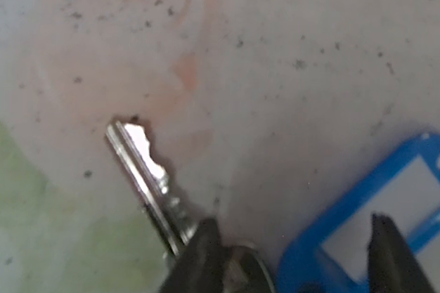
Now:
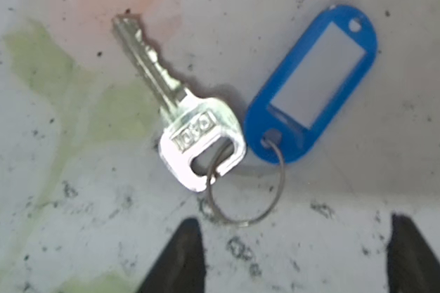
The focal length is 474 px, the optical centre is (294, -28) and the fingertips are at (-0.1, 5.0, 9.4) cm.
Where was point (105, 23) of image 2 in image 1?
[99, 132]
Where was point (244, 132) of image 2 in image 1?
[280, 291]
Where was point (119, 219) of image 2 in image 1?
out of view
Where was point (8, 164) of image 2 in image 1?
out of view
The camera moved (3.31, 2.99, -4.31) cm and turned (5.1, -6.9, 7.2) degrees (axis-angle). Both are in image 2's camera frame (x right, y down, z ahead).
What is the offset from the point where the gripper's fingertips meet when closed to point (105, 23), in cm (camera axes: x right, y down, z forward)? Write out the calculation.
Same point in image 1: (99, 132)
Lens distortion: small
Without the rotation = (99, 132) rotated by (-5.1, 6.9, -7.2) degrees = (181, 193)
Shift in y = 193 − 23 = 170 px
Pixels from centre = 193 − (-28) = 221 px
Depth = (focal length × move down − pixels from centre × move ahead) / shift = (474 × 2.99 − 221 × (-4.31)) / 170 = (1417.26 − (-952.51)) / 170 = 2369.77 / 170 = 13.9 cm
Right of the camera = (x − centre x) × depth / focal length = (105 − 294) × 13.9 / 474 = -5.5 cm
Down from the camera = (y − centre y) × depth / focal length = (23 − (-28)) × 13.9 / 474 = 1.5 cm
Offset = (right, down, depth) − fingertips = (-5.5, 1.5, 13.9) − (-0.1, 5.0, 9.4) = (-5.4, -3.5, 4.5) cm
Would closing now pinch that exact spot? no
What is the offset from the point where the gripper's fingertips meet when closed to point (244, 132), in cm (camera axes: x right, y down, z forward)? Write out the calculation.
Same point in image 1: (280, 291)
Lens distortion: small
Without the rotation = (280, 291) rotated by (-5.1, 6.9, -7.2) degrees = (384, 355)
Shift in y = 355 − 132 = 223 px
Pixels from centre = 355 − (-28) = 383 px
Depth = (focal length × move down − pixels from centre × move ahead) / shift = (474 × 2.99 − 383 × (-4.31)) / 223 = (1417.26 − (-1650.73)) / 223 = 3067.99 / 223 = 13.8 cm
Right of the camera ≈ -1.5 cm
Down from the camera ≈ 4.3 cm
Offset = (right, down, depth) − fingertips = (-1.5, 4.3, 13.8) − (-0.1, 5.0, 9.4) = (-1.4, -0.7, 4.4) cm
Would closing now pinch that exact spot? no
